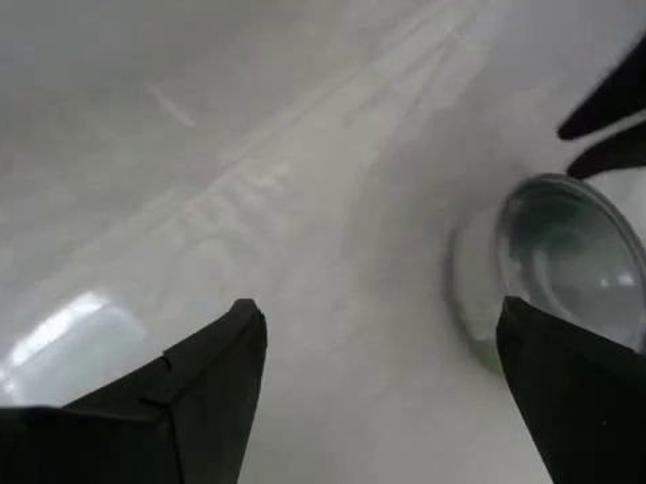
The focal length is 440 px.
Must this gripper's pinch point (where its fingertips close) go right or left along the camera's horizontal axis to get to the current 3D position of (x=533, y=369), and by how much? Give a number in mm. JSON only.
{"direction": "right", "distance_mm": 28}

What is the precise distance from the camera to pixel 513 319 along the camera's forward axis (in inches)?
3.70

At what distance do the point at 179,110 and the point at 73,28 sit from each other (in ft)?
0.151

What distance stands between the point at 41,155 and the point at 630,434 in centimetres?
16.5

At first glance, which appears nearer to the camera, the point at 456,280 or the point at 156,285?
the point at 156,285

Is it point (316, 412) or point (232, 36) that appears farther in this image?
point (232, 36)

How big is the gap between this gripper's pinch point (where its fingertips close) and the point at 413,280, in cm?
6.9

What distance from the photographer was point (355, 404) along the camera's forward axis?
0.490 feet

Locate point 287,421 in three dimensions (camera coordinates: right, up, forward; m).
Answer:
(-0.011, -0.058, 0.140)

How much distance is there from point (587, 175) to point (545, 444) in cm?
15.7

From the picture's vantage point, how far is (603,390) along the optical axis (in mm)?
66

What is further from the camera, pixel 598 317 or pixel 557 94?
pixel 557 94

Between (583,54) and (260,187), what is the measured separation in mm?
248

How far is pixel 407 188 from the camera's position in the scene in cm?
18.8

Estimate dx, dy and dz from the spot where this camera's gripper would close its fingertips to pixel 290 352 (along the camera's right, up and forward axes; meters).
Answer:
(-0.026, -0.017, 0.038)

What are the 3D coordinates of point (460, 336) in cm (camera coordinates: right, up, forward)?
(5.6, -3.8, 17.4)

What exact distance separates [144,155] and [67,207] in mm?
30

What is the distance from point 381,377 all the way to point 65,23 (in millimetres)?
170

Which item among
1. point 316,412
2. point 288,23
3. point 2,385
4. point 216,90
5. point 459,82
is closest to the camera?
point 2,385

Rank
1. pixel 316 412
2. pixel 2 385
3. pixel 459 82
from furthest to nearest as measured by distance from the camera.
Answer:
1. pixel 459 82
2. pixel 316 412
3. pixel 2 385

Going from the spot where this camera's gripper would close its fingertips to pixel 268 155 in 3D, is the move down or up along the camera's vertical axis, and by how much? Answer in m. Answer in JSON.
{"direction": "up", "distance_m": 0.054}

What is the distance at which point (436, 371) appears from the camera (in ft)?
0.539

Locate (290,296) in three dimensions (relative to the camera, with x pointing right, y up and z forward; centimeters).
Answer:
(-1.1, -1.9, 15.4)

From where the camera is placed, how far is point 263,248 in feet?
0.513

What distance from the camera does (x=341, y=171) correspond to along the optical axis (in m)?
0.179

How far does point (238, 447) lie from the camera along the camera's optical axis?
0.281 ft

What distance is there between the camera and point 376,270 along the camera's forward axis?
170mm
